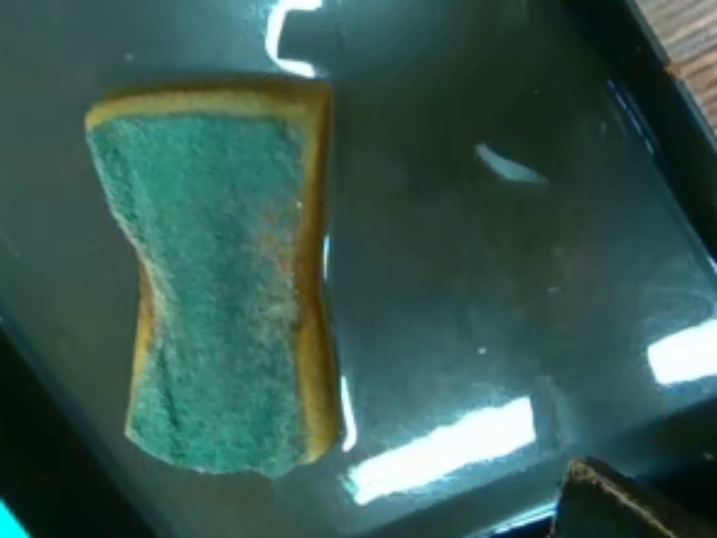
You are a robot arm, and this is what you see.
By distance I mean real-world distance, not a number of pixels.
Between the spot at pixel (x=151, y=158) and the spot at pixel (x=610, y=448), the distance is 13.9 cm.
The depth of the green-and-yellow sponge at pixel (x=222, y=269) is 18.7 cm.
The camera sees the spot at pixel (x=610, y=448) at a depth of 22.3 cm.
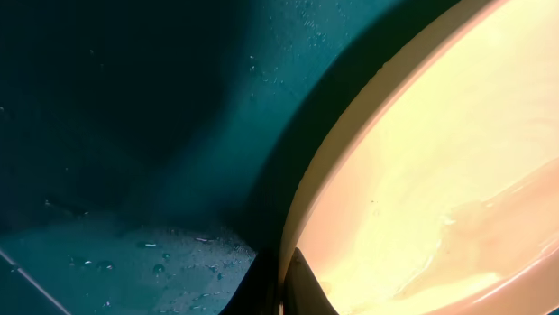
Between the tray at pixel (x=124, y=129) and the plate at pixel (x=422, y=174), the distance is 9.2 cm.
The depth of the spot at pixel (x=176, y=273) is 9.3 cm.
The camera sees the tray at pixel (x=124, y=129) at a depth of 6.6 cm.
